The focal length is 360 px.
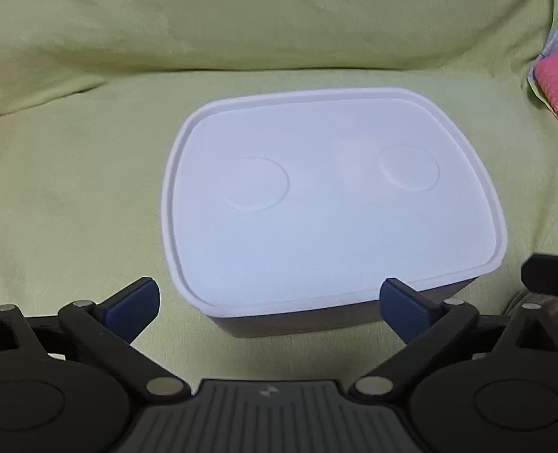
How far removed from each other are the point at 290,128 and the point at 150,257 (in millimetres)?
220

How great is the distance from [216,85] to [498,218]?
1.751 ft

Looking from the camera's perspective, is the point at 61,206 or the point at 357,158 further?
the point at 61,206

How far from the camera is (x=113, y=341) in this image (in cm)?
7.9

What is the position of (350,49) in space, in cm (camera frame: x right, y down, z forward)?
(13.6, -32.9, 60.5)

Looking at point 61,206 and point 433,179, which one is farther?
point 61,206

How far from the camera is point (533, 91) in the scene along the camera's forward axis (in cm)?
59.9

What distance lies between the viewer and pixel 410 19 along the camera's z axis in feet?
1.799

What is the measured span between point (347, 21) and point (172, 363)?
59.6cm

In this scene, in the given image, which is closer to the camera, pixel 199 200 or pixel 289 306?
pixel 289 306

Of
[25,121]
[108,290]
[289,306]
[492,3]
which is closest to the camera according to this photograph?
[289,306]

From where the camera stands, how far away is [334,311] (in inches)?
10.53

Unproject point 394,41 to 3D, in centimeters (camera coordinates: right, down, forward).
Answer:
(21.9, -34.4, 58.6)

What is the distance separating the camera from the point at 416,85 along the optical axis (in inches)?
23.64

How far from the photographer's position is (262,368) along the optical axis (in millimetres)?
325

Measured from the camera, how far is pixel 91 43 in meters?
0.569

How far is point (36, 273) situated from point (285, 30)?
1.840ft

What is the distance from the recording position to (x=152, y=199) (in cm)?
46.1

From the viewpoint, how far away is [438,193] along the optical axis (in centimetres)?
28.6

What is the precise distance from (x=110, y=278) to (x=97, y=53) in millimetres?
484

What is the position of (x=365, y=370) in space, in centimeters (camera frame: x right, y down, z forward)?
(8.3, 13.9, 31.9)

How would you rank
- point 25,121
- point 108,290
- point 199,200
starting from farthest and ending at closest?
point 25,121 > point 108,290 > point 199,200

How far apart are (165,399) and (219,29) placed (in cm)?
65.2
